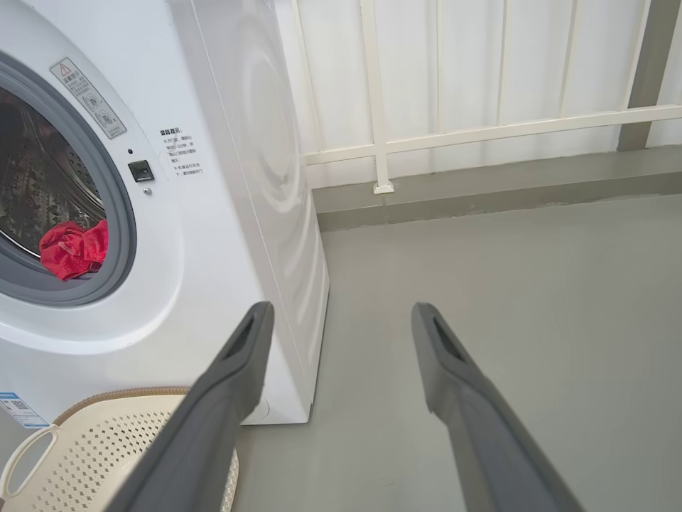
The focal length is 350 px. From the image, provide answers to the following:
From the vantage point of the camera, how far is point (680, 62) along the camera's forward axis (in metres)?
1.117

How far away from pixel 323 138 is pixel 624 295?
1.058 meters

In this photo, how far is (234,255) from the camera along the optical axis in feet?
1.372

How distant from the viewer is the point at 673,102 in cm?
117.7

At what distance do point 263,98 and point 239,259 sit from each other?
10.75 inches

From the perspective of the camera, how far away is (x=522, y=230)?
3.575 feet

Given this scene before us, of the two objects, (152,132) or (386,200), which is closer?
(152,132)

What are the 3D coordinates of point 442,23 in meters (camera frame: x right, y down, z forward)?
(0.318, -0.728, 1.152)

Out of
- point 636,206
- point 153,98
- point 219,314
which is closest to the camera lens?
point 153,98

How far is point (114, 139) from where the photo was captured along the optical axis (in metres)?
0.378

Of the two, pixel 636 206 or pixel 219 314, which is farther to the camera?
pixel 636 206

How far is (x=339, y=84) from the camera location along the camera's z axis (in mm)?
1272

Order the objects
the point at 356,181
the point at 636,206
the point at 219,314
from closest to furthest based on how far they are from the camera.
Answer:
the point at 219,314 → the point at 636,206 → the point at 356,181

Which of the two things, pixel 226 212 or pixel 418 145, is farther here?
pixel 418 145

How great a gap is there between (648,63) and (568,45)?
25.7cm

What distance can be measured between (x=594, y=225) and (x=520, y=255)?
0.274m

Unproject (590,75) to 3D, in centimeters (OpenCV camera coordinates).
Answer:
(80.4, -58.2, 116.3)

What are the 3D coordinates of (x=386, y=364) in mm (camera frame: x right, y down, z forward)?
(95, 227, 710)

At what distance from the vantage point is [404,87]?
1266 mm

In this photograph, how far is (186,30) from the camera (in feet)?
1.077

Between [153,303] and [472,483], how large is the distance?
20.29 inches

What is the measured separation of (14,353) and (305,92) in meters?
1.133

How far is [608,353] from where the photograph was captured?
2.109 ft
